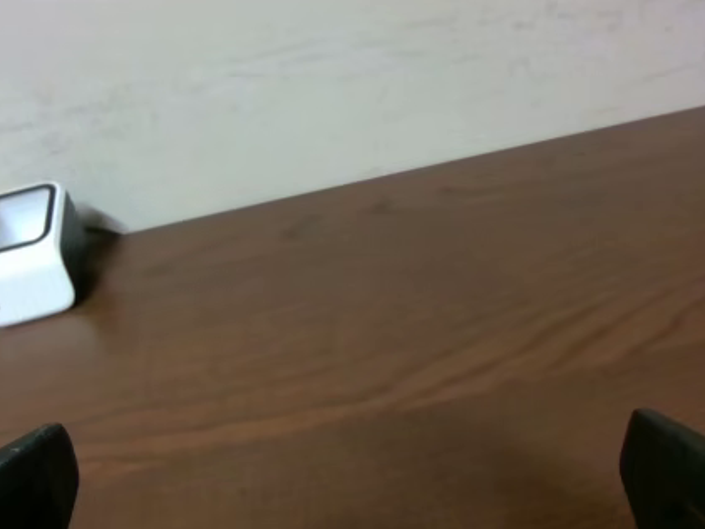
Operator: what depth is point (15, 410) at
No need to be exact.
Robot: About 37cm.
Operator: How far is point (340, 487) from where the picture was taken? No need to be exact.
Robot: About 28cm.
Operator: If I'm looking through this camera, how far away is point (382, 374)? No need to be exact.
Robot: About 34cm.
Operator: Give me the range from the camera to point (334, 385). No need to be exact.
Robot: About 34cm.
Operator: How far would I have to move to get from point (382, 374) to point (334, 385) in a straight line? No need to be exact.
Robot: About 3cm.
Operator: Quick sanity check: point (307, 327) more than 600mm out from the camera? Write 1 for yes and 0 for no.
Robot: 0
